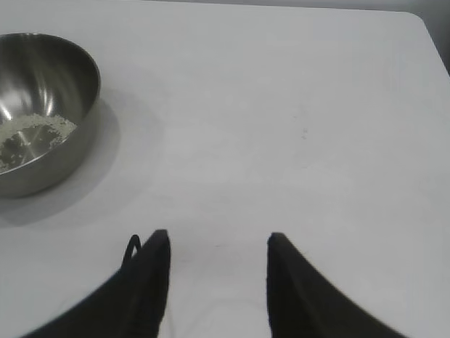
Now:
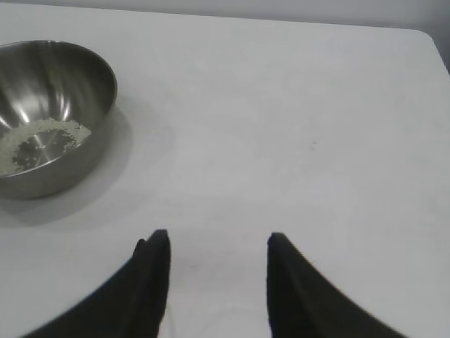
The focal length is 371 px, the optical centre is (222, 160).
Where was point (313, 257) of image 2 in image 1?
[309, 243]
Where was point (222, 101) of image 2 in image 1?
[210, 89]
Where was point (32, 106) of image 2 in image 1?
[14, 102]
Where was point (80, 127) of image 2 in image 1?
[65, 122]
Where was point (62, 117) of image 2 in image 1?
[46, 112]
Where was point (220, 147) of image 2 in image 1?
[210, 136]
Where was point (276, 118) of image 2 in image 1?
[266, 104]
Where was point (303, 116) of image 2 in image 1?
[293, 101]
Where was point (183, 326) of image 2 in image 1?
[181, 319]
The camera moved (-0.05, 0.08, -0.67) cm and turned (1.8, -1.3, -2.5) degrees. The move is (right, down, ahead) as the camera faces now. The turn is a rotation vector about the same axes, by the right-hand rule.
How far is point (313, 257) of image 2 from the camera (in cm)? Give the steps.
Same point in image 1: (309, 243)
Lens distortion: small
Corrected for the turn = (309, 243) rotated by (-1.8, 1.3, 2.5) degrees = (315, 260)
Disparity in y = 260 − 257 = 3 px, too small to triangulate
Estimated depth ≈ 33.6 cm
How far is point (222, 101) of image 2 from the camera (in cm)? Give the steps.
Same point in image 1: (210, 89)
Lens distortion: small
Corrected for the turn = (210, 89) rotated by (-1.8, 1.3, 2.5) degrees = (221, 101)
Disparity in x = 221 − 222 = -1 px, too small to triangulate
Estimated depth ≈ 47.3 cm
